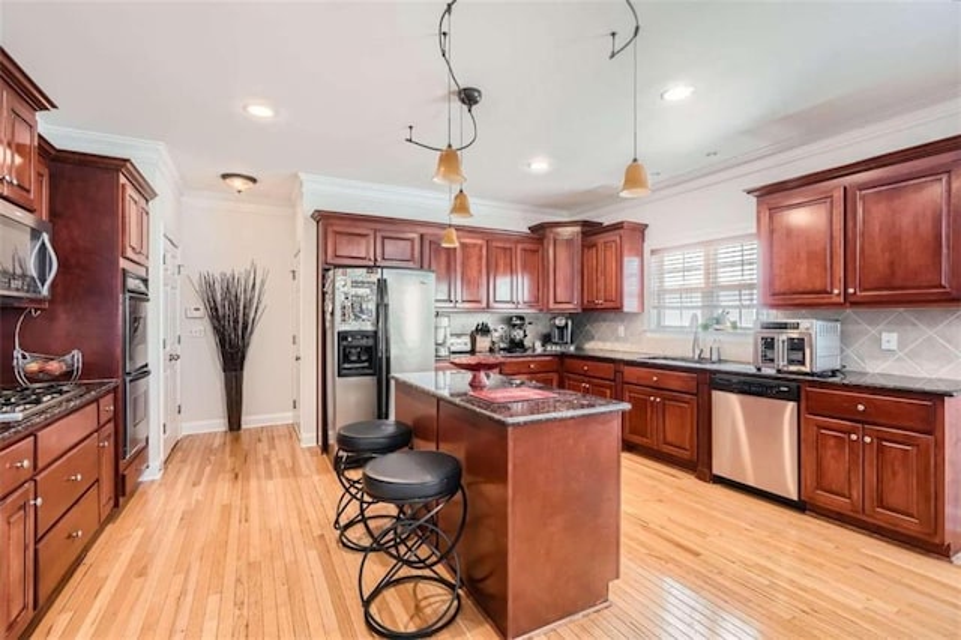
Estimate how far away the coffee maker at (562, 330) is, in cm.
583.4
